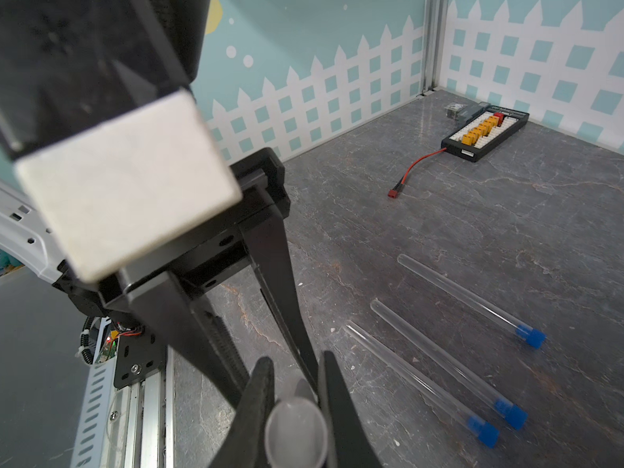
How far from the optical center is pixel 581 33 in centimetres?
45.4

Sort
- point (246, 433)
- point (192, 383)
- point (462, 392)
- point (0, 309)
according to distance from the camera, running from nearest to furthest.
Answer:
point (246, 433) → point (462, 392) → point (192, 383) → point (0, 309)

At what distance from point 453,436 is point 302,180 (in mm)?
436

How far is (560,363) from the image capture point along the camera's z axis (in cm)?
28.4

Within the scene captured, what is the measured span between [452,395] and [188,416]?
29.2cm

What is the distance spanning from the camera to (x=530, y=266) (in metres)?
0.351

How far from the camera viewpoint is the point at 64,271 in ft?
0.941

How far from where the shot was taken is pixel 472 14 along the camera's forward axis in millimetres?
583

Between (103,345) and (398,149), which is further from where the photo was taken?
(398,149)

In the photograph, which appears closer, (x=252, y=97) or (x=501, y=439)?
(x=501, y=439)

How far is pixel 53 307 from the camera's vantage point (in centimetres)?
46.6

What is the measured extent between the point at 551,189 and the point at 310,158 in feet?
1.361

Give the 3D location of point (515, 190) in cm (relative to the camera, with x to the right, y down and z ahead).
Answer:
(30.8, -6.3, 43.2)

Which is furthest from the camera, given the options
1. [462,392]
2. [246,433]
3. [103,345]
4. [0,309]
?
[0,309]

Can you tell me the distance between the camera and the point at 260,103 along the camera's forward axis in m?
0.598

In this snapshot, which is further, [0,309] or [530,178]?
[0,309]

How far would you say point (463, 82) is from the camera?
2.186 ft

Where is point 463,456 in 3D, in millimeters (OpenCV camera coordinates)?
(132, 182, 252)

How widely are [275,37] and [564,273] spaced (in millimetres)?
597

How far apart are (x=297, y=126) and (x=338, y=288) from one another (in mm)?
444

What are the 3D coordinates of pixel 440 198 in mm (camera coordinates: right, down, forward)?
(206, -55, 450)

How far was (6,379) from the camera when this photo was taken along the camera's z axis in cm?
38.7

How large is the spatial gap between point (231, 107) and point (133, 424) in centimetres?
55.2
